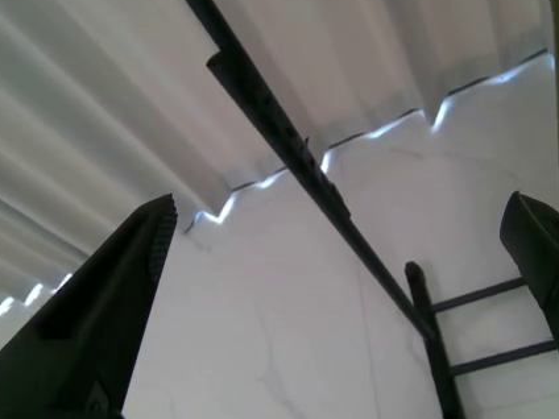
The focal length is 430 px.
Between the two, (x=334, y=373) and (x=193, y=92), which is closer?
(x=334, y=373)

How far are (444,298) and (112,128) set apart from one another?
3.462 feet

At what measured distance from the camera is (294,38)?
3.853ft

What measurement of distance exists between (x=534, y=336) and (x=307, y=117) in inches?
34.70

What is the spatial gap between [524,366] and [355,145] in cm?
84.4

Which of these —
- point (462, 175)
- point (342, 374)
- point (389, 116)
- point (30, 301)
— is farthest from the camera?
point (30, 301)

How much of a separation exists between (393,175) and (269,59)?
48.7 cm

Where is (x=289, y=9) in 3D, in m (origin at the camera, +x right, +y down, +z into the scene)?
(0.028, -0.516, 1.114)

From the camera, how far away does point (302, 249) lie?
1.262m

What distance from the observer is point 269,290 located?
4.039 ft

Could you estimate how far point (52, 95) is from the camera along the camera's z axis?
1.244 m

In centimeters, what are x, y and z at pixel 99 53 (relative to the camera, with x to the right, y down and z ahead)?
(-48.4, -42.3, 119.3)

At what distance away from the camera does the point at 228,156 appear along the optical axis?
1.481m

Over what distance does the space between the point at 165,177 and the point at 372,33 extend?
0.803 metres

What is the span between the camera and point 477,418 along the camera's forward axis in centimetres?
75.9

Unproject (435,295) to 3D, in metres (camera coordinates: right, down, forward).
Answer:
(0.357, 0.197, 0.953)

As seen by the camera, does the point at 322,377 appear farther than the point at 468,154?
No

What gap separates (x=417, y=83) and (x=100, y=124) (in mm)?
939

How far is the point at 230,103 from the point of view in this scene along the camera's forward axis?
1.320 m

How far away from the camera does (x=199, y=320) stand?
4.278 ft

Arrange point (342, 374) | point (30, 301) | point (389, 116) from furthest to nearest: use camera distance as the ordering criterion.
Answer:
point (30, 301) > point (389, 116) > point (342, 374)

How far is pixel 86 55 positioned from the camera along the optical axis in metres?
1.185
